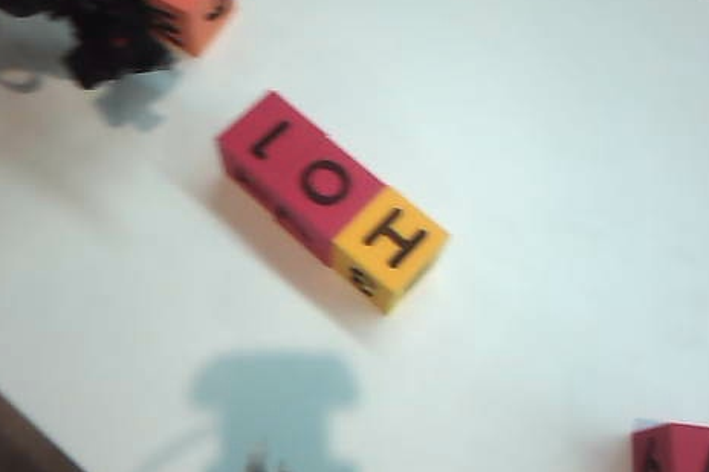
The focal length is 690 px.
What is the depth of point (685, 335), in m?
0.442
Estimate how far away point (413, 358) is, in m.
0.431
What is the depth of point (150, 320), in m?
0.435
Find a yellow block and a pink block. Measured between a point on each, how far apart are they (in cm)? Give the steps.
Yellow block: pixel (391, 240), depth ≈ 38.9 cm
Pink block: pixel (278, 156), depth ≈ 40.7 cm
Difference in the image plane ≈ 8.1 cm
Depth difference = 40.7 − 38.9 = 1.8 cm
Straight-line distance = √(difference in the image plane² + depth difference²) = √(8.1² + 1.8²) = 8.3 cm
